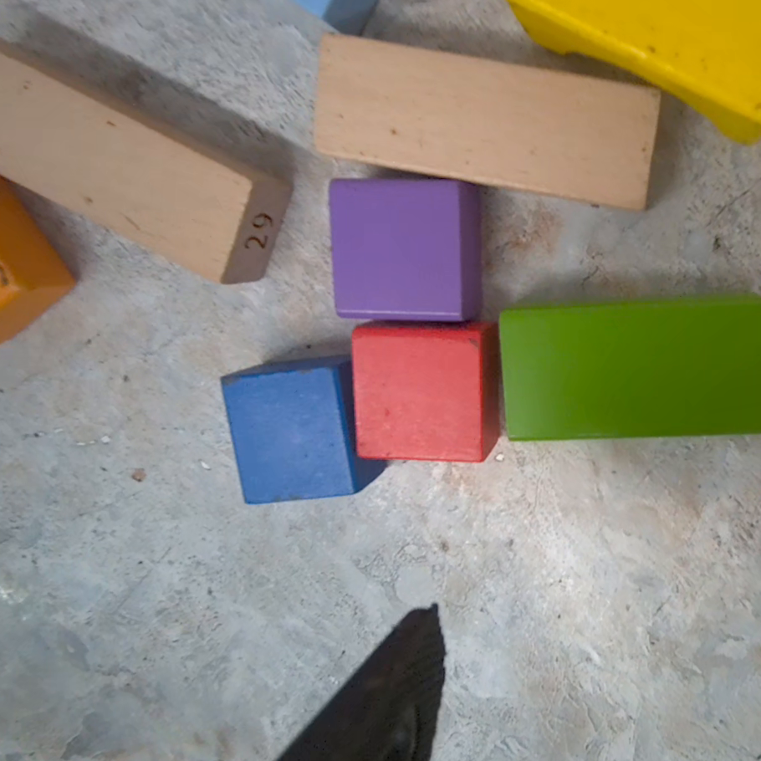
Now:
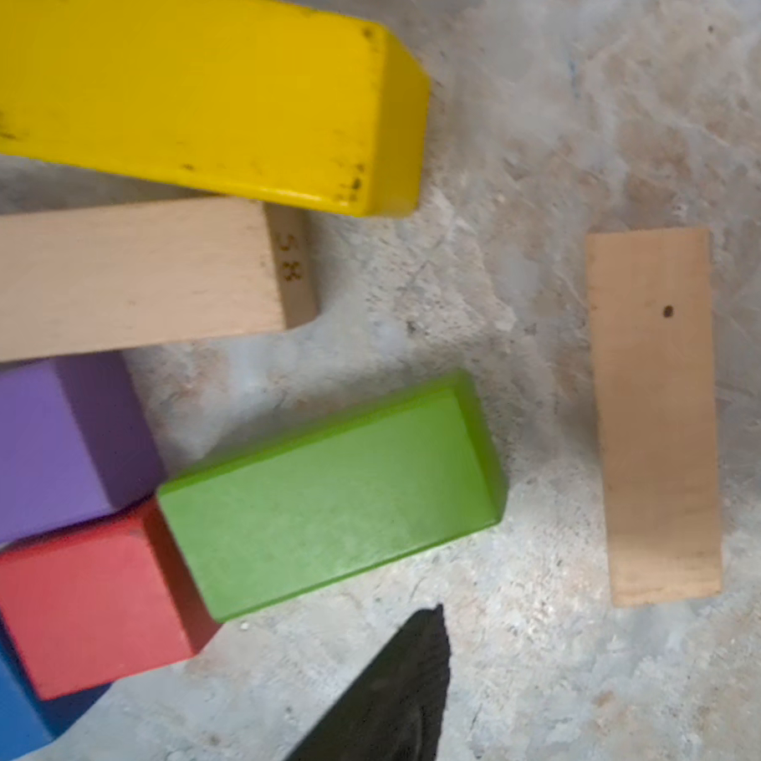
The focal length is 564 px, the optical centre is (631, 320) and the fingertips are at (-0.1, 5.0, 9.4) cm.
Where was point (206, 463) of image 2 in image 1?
[540, 304]
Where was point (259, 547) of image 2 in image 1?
[565, 386]
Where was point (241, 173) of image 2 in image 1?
[689, 65]
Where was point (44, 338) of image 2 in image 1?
[457, 162]
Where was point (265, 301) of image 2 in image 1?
[635, 181]
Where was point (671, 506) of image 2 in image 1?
out of view
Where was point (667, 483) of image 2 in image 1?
out of view
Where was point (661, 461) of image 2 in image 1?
out of view
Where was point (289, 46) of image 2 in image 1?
out of view
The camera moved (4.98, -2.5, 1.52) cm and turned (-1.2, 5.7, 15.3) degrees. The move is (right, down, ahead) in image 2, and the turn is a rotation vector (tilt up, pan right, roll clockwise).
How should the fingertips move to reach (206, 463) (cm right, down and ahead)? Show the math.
Match in image 1: (540, 304)
Lens distortion: small
Corrected for the turn = (540, 304) rotated by (1.2, -5.7, -15.3) degrees = (479, 325)
Disparity in x = 479 - 206 = 273 px
Pixels from centre = 479 - 631 = -152 px
Depth = (focal length · move right - pixels from centre · move ahead) / disparity = (564 · 4.98 - (-152) · 1.52) / 273 = (2808.72 - (-231.04)) / 273 = 3039.76 / 273 = 11.1 cm
Right of the camera ≈ -8.4 cm
Down from the camera ≈ 2.6 cm
Offset = (right, down, depth) - fingertips = (-8.4, 2.6, 11.1) - (-0.1, 5.0, 9.4) = (-8.3, -2.4, 1.7) cm
Between the fingers? no
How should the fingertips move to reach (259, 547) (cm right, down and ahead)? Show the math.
Match in image 1: (565, 386)
Lens distortion: small
Corrected for the turn = (565, 386) rotated by (1.2, -5.7, -15.3) degrees = (527, 398)
Disparity in x = 527 - 259 = 268 px
Pixels from centre = 527 - 631 = -104 px
Depth = (focal length · move right - pixels from centre · move ahead) / disparity = (564 · 4.98 - (-104) · 1.52) / 268 = (2808.72 - (-158.08)) / 268 = 2966.8 / 268 = 11.1 cm
Right of the camera ≈ -7.3 cm
Down from the camera ≈ 4.1 cm
Offset = (right, down, depth) - fingertips = (-7.3, 4.1, 11.1) - (-0.1, 5.0, 9.4) = (-7.2, -0.9, 1.7) cm
Between the fingers? no
